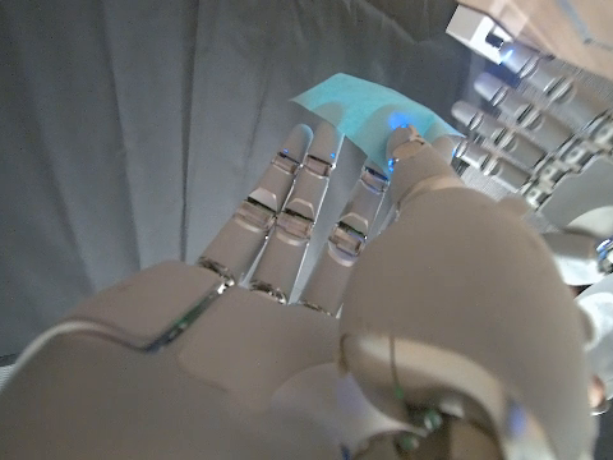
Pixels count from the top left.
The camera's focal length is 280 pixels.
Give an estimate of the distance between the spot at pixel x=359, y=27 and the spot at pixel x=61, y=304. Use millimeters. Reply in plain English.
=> As the crow flies, the spot at pixel x=359, y=27 to the spot at pixel x=61, y=304 is 728 millimetres.
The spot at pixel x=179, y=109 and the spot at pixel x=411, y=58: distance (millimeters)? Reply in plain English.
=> The distance from the spot at pixel x=179, y=109 to the spot at pixel x=411, y=58 is 438 millimetres.
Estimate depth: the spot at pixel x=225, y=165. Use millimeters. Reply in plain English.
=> The camera's distance to the spot at pixel x=225, y=165 comes out to 532 millimetres.
